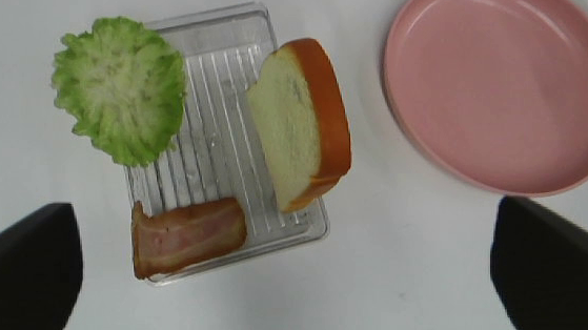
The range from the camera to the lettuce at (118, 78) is thirty-nine centimetres.
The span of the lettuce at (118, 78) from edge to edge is eleven centimetres.
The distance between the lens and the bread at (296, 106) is thirty-three centimetres.
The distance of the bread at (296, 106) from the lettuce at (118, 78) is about fifteen centimetres.
